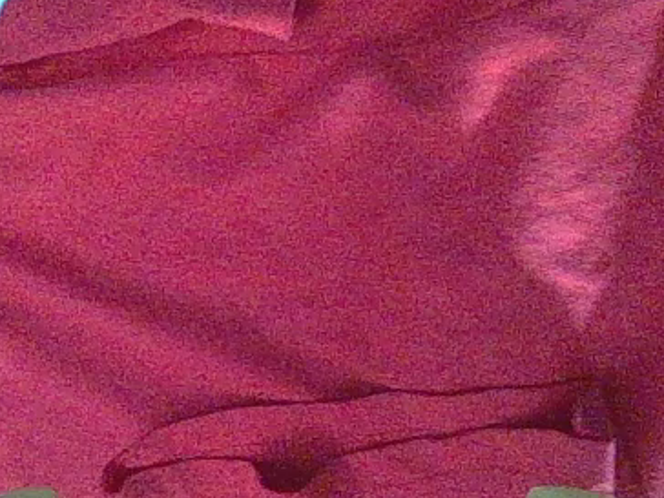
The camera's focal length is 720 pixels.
closest between the point at (x=340, y=425) and the point at (x=373, y=132): the point at (x=373, y=132)
front-most of the point at (x=646, y=41), the point at (x=228, y=345): the point at (x=646, y=41)
measured depth of the point at (x=351, y=205): 18.1 centimetres
Euclidean the point at (x=373, y=132)–the point at (x=340, y=425): 8.2 centimetres
the point at (x=19, y=278) distance from viewpoint: 22.6 centimetres
camera depth of the point at (x=425, y=320): 18.2 centimetres
